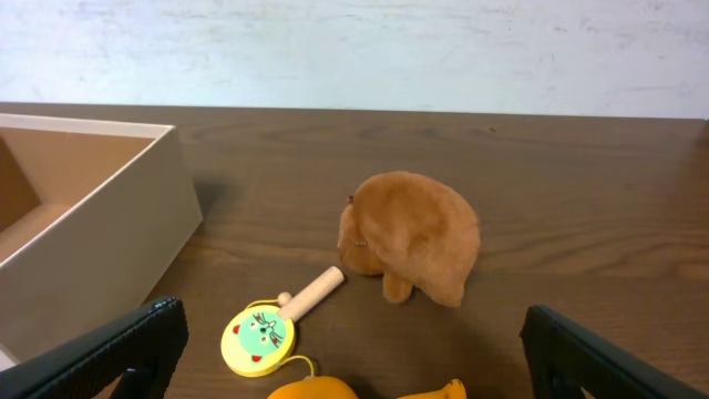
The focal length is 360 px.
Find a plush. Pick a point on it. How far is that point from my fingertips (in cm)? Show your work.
Where the fingertips would meet: pixel (350, 330), depth ≈ 9.5 cm
Plush: pixel (410, 233), depth ≈ 24.6 cm
Forward = object depth − fingertip depth = 24.6 − 9.5 = 15.1 cm
Right of the fingertips ≈ 4.1 cm
Down from the fingertips ≈ -1.1 cm
Straight-line distance = √(forward² + right² + down²) = √(15.1² + 4.1² + (-1.1)²) = 15.7 cm
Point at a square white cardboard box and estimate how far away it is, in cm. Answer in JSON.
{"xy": [102, 215], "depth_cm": 23.4}
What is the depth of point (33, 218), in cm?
35.8
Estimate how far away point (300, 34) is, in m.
0.532
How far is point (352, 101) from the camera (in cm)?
58.7
